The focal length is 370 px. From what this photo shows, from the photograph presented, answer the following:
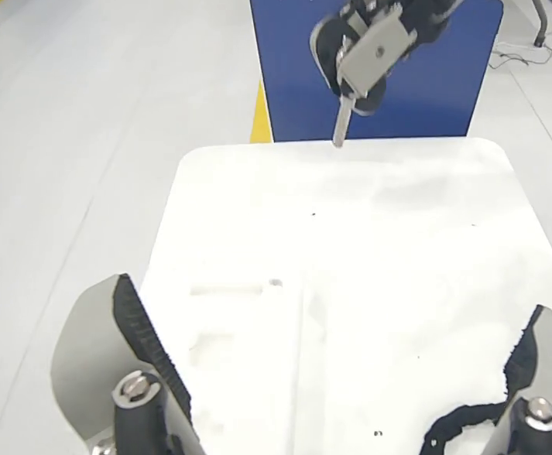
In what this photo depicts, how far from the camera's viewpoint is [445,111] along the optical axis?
27.92 inches

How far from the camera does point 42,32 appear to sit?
2.98m

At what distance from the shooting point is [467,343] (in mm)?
416

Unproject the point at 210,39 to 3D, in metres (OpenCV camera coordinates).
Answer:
(-0.391, -1.160, 2.578)

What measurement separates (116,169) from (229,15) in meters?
1.60

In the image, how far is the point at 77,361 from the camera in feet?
0.30

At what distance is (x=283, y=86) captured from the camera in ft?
2.48

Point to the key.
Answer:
(342, 126)

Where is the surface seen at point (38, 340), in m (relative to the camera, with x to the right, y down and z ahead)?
(-0.754, 0.360, 1.243)

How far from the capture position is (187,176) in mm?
709

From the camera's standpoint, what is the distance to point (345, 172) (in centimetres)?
66.9

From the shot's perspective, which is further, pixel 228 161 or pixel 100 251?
pixel 100 251

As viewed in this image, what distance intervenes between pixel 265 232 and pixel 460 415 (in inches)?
14.82

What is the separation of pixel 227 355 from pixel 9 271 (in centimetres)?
137.6

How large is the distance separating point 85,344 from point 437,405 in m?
0.40

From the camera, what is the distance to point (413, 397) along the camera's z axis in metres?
0.38

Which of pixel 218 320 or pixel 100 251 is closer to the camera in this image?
pixel 218 320
